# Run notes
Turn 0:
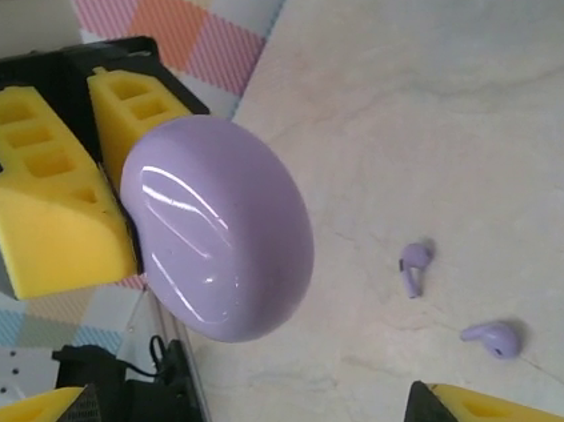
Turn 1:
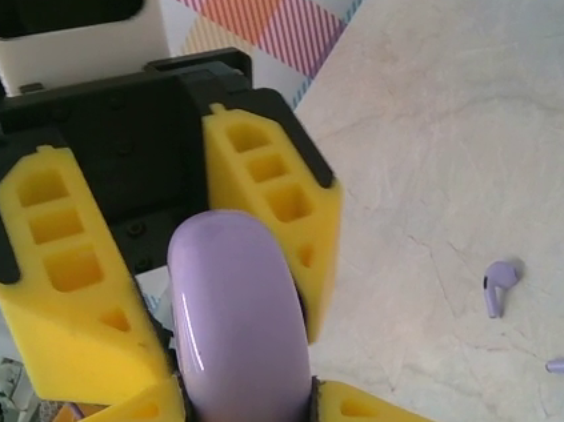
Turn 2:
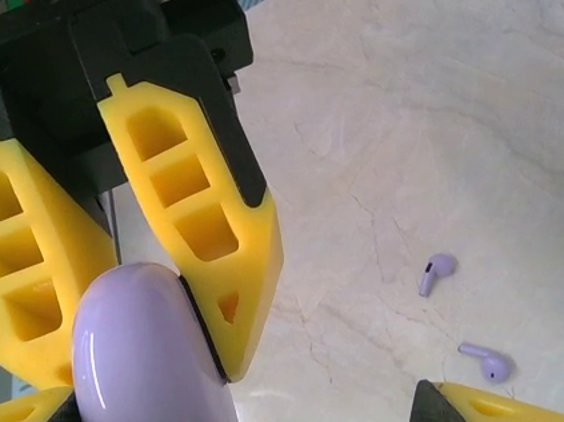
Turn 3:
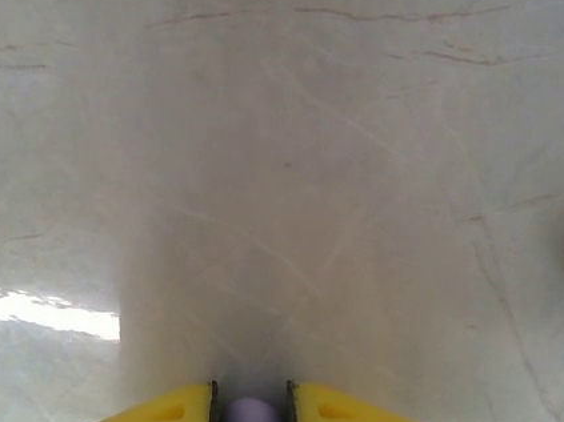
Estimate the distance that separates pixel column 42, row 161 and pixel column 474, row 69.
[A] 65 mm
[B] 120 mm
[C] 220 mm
A
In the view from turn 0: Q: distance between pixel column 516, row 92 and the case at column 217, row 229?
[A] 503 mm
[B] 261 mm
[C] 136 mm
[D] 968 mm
B
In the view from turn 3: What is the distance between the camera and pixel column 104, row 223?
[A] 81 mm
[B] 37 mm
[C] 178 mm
A
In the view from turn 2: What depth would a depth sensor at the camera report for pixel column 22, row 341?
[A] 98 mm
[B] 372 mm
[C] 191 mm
A
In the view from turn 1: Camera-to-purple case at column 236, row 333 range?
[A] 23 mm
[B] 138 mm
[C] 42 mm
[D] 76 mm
D
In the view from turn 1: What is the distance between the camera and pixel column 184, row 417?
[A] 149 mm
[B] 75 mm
B
